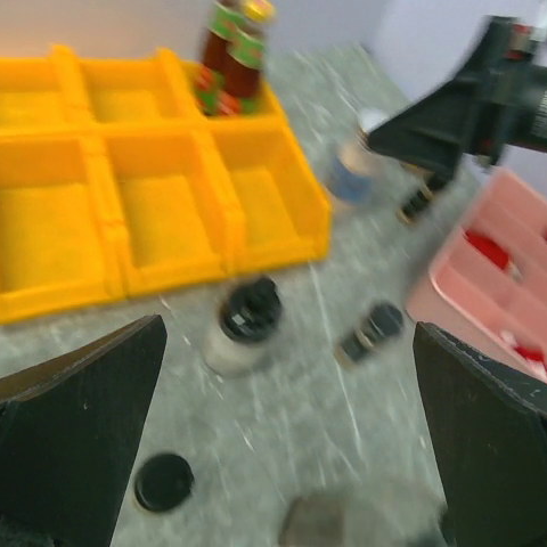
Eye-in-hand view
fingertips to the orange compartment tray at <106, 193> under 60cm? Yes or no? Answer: yes
